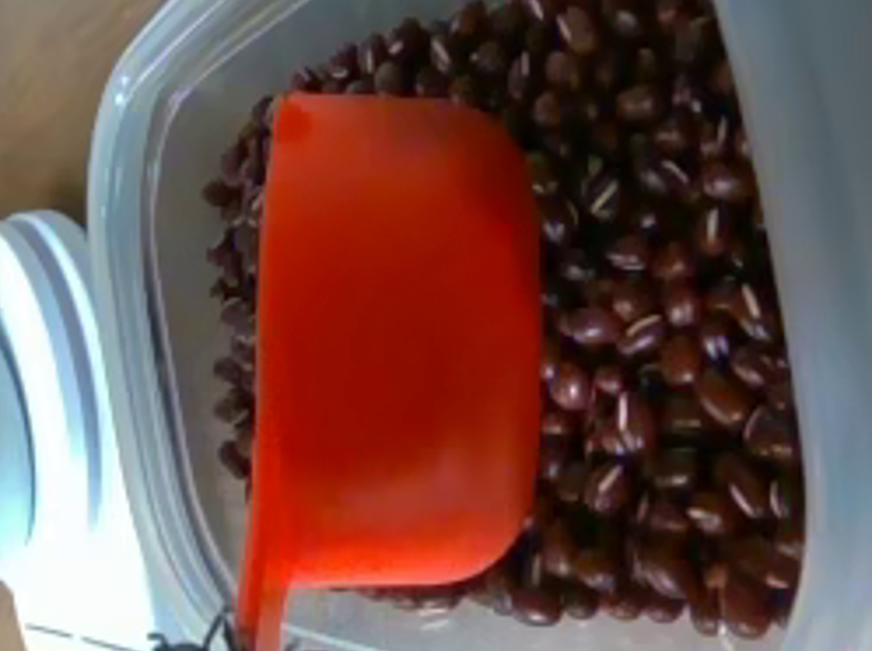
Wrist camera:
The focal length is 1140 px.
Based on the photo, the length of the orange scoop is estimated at 57 millimeters.
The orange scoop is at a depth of 128 millimeters.
